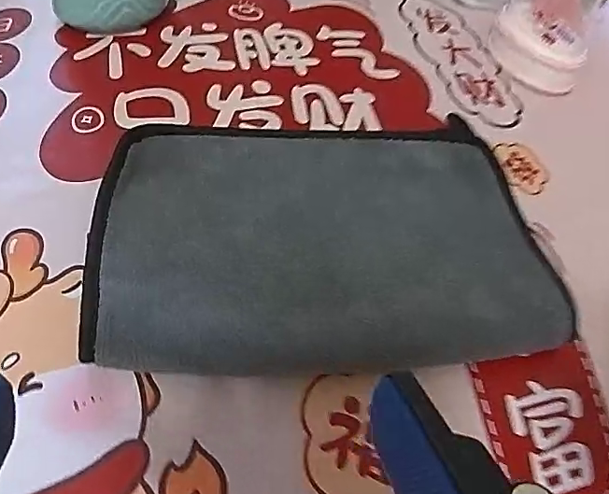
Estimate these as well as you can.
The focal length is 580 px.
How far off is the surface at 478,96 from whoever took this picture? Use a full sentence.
Seen from the camera, the surface at 478,96 lies at a depth of 505 millimetres.
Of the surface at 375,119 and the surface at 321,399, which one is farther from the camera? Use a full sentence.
Between the surface at 321,399 and the surface at 375,119, the object deeper in the scene is the surface at 375,119.
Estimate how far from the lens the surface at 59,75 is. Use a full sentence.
Measured from the camera, the surface at 59,75 is 436 millimetres away.
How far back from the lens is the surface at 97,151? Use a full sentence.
The surface at 97,151 lies at roughly 387 millimetres from the camera.
